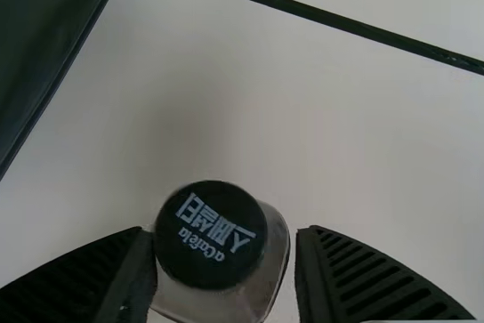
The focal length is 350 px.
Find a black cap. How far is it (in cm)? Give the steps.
Pixel: (211, 230)
Opposite edges: (155, 235), (266, 235)
Span in pixels = 266 - 155 = 111 px
Real span ~ 3.7 cm
Distance = focal length * real span / span in pixels = 350 * 3.7 / 111 = 11.7 cm
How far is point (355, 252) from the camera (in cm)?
10.7
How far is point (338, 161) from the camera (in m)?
0.304
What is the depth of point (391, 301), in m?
0.084
